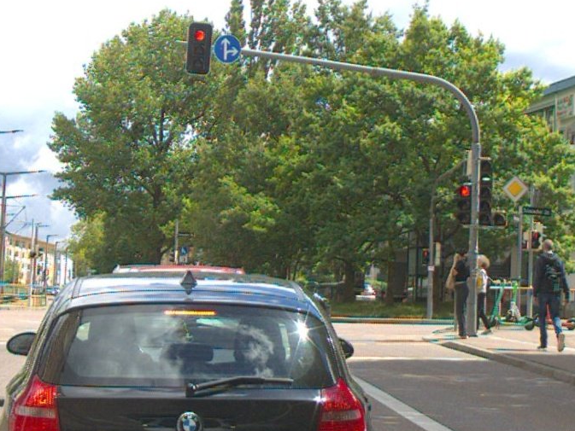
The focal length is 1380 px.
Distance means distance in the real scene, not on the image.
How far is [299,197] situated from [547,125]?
11.6m

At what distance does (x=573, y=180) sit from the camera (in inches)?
2491

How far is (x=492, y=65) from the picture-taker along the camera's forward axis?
56796 millimetres

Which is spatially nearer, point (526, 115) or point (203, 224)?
point (526, 115)

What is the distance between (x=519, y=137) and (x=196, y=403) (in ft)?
177

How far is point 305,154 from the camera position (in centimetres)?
6818

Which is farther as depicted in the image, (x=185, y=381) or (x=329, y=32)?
(x=329, y=32)

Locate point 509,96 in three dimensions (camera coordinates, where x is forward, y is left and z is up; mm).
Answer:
(59624, -9447, 4811)

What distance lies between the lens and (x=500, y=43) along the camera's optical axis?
62.4 meters

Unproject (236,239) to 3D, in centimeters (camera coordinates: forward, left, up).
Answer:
(6795, 253, -111)

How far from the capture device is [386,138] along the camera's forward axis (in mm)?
57431

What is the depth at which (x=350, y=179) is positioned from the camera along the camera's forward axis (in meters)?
56.6

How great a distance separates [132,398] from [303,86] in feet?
219

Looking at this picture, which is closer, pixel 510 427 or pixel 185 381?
pixel 185 381

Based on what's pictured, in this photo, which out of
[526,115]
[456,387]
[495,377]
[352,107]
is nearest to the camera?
[456,387]

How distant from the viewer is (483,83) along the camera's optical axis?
5675 centimetres

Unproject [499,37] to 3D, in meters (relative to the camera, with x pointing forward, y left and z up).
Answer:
(62.15, -9.40, 7.51)

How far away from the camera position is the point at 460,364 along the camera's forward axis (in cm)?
2160

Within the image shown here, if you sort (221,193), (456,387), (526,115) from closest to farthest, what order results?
(456,387), (526,115), (221,193)

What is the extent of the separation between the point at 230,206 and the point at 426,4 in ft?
47.0

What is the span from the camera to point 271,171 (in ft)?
219

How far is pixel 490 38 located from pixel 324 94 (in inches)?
313

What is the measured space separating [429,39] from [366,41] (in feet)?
32.1
